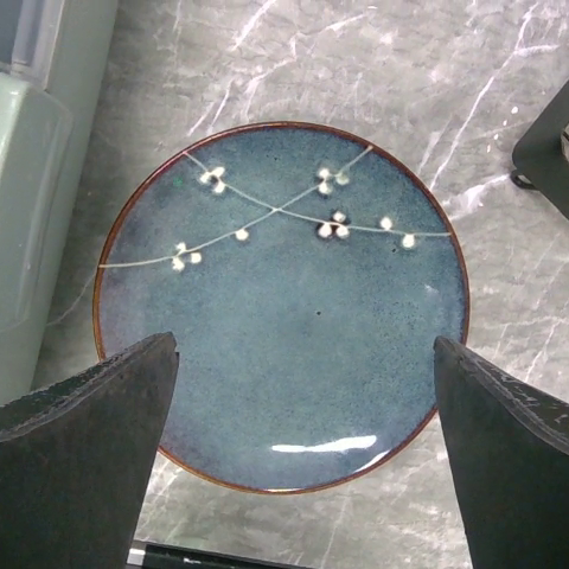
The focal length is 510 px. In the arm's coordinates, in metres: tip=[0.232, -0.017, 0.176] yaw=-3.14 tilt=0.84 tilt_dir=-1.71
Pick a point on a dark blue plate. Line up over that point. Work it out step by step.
Dark blue plate: pixel (281, 255)
Going straight down, the gripper lands at: (271, 302)
Offset right in the image ≈ 0.005 m
Offset up in the image ≈ 0.028 m
Image right, in the arm's axes = (cos(yaw), sin(yaw)) = (cos(-3.14), sin(-3.14)) = (-1.000, -0.002)
Image up, in the arm's axes = (-sin(yaw), cos(yaw)) = (0.002, -1.000)
Move = offset right × image right + offset up × image up = 0.005 × (-1.000, -0.002) + 0.028 × (0.002, -1.000) = (-0.005, -0.028) m
Goal = tip + move = (0.232, -0.017) + (-0.005, -0.028) = (0.227, -0.045) m
Length of the move = √((-0.005)² + (-0.028)²) = 0.028 m
Lined up to begin with (within 0.02 m)? 0.028 ≥ 0.02, so no
